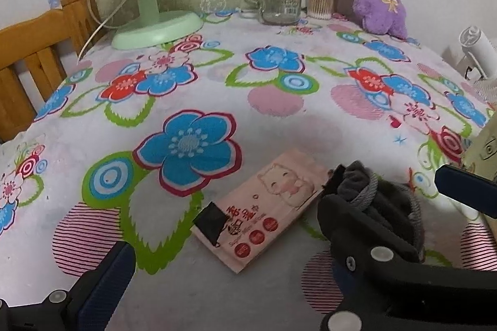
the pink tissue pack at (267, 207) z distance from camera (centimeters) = 14.5
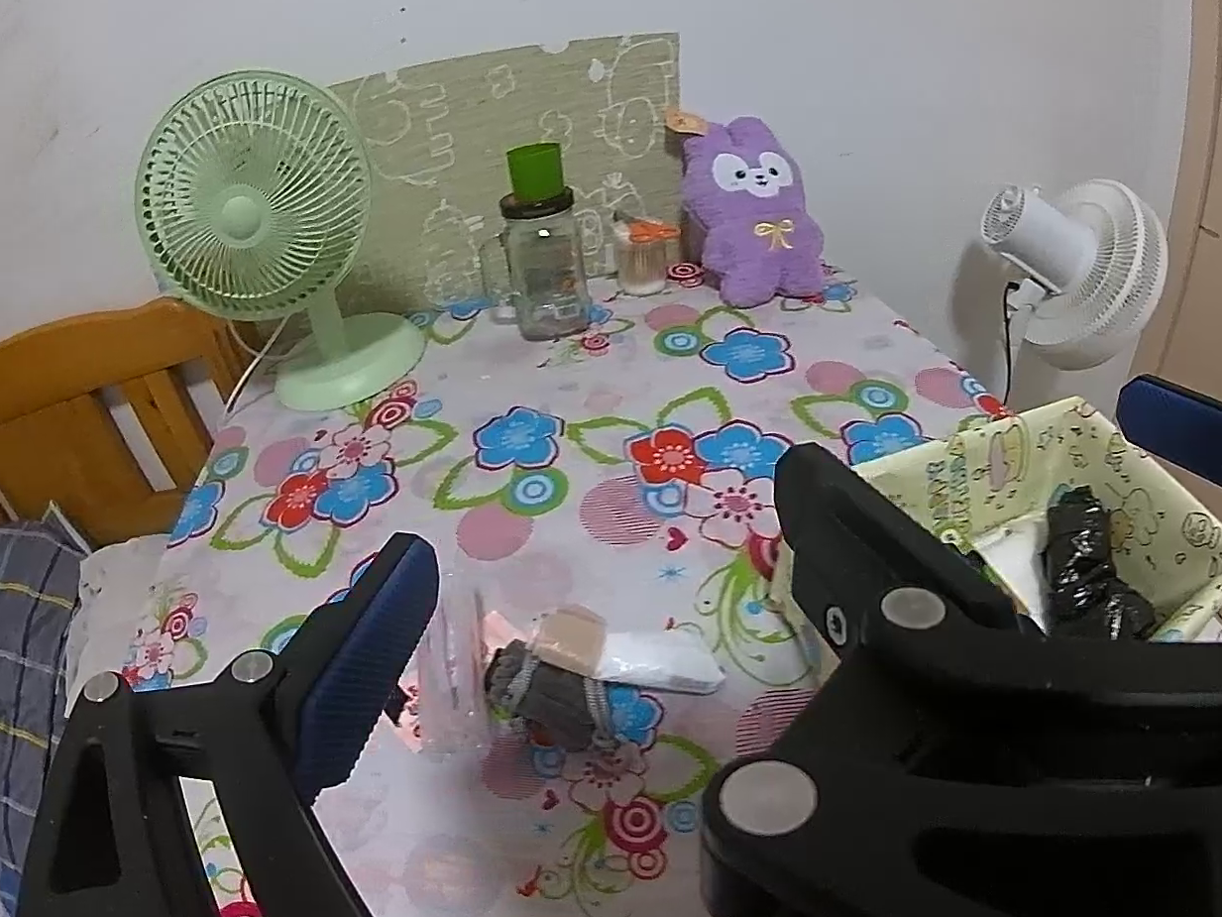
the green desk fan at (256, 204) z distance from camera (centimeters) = 37.1
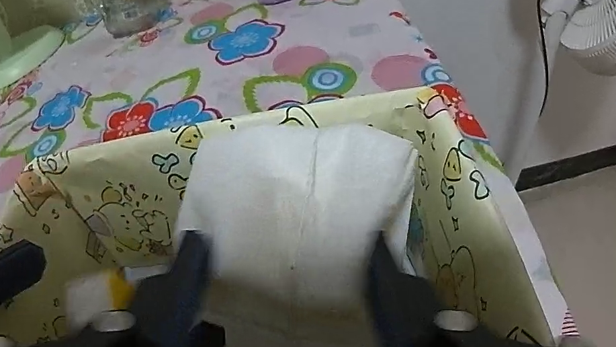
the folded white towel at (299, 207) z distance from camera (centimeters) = 12.0
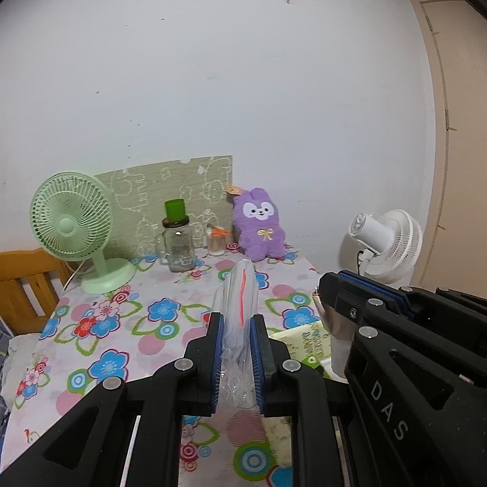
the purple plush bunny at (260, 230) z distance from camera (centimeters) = 63.1
